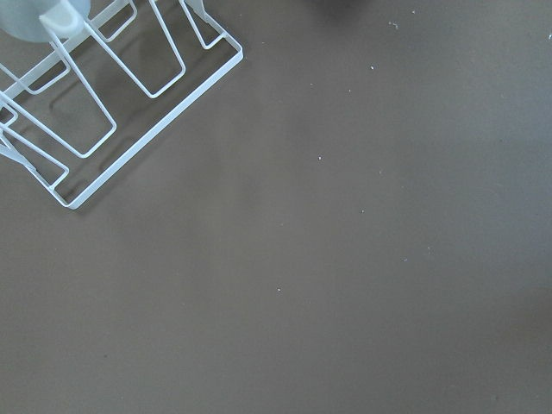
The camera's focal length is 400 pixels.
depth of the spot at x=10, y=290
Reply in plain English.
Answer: About 363 mm from the camera.
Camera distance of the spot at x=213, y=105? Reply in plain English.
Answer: I'd estimate 399 mm.
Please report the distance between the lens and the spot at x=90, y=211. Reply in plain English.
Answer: The camera is 378 mm from the spot at x=90, y=211.
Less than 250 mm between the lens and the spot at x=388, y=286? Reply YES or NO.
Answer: NO
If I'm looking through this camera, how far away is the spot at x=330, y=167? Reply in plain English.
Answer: The camera is 391 mm from the spot at x=330, y=167.
